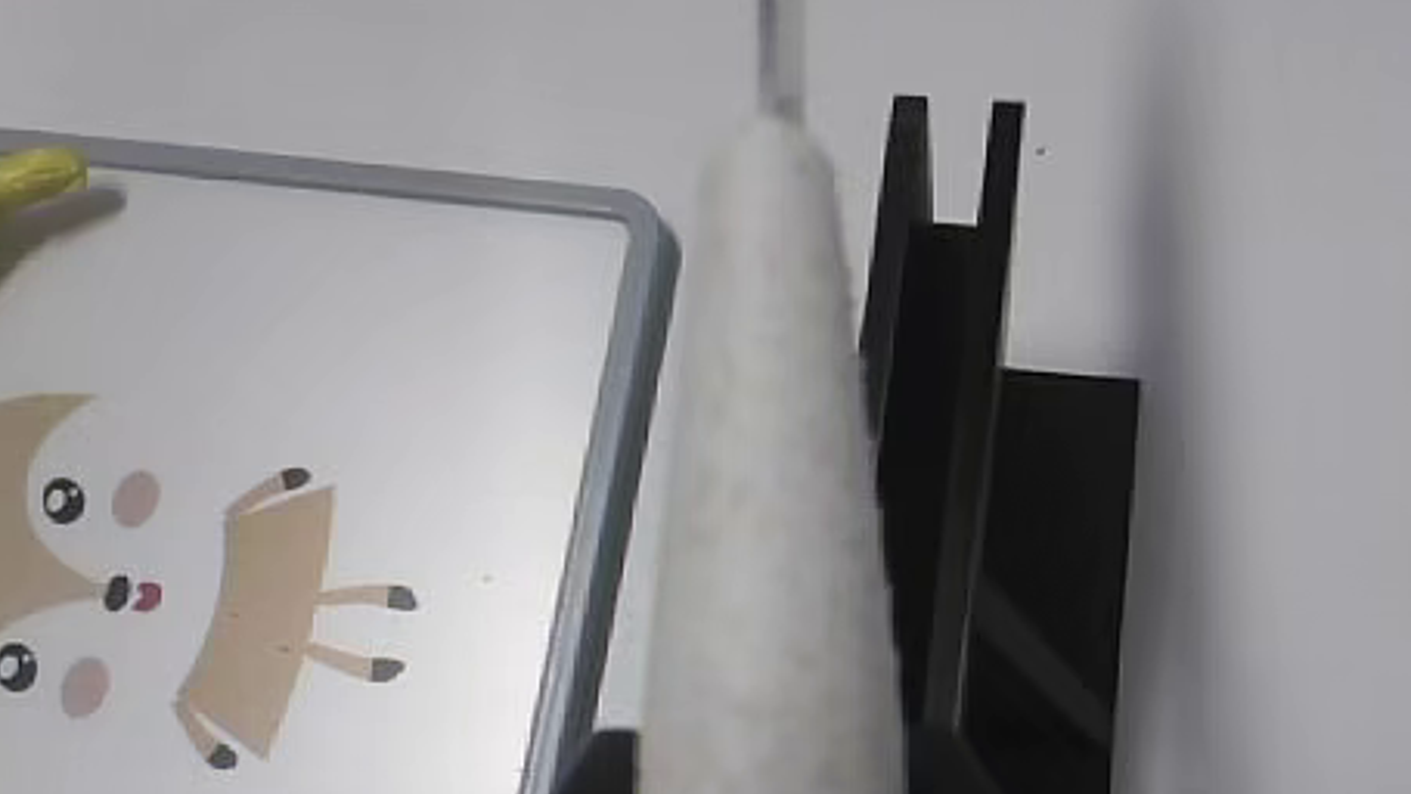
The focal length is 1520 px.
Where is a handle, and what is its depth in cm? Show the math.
Location: (770, 652)
Opposite edges: (642, 719), (900, 722)
Apparent span = sqrt((900 - 642)**2 + (722 - 719)**2) = 258 px
Physical span ~ 1.6 cm
Distance = focal length * physical span / apparent span = 1520 * 1.6 / 258 = 9.4 cm
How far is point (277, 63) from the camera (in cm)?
37.2
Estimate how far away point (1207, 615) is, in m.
0.318
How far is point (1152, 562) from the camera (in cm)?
32.3
